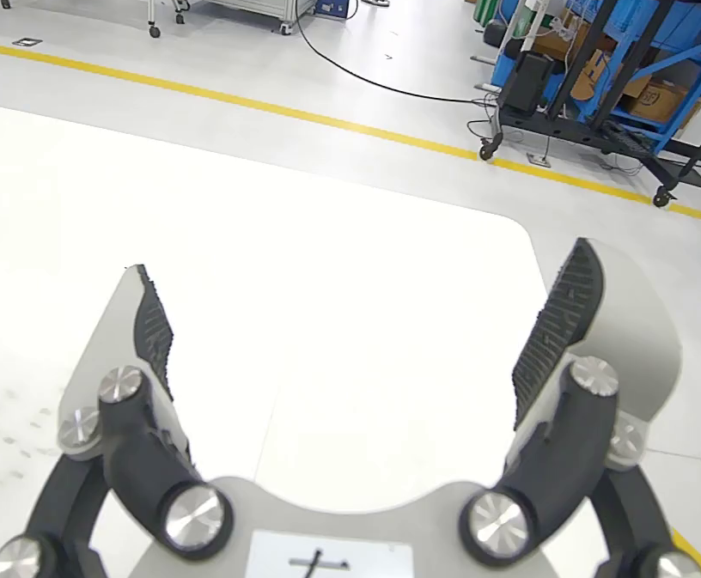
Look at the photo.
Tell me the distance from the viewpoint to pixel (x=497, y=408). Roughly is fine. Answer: Its depth is about 0.3 m.
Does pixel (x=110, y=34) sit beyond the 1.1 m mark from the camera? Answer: Yes.
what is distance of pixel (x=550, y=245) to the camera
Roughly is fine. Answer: It's 1.7 m away.
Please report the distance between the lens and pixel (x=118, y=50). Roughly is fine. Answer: I'd estimate 2.2 m.
